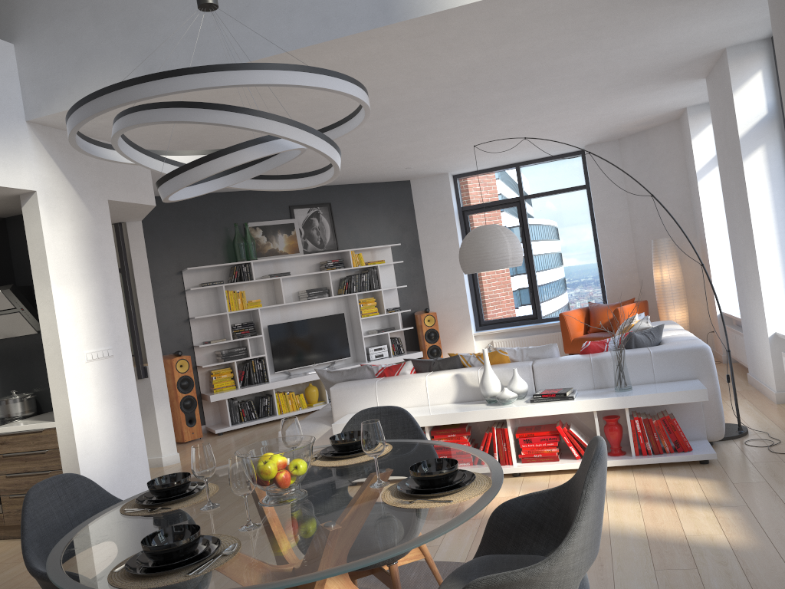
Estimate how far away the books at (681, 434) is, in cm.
456.8
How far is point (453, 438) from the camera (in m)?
5.00
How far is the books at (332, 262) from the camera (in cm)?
930.6
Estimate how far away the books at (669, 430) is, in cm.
458.2
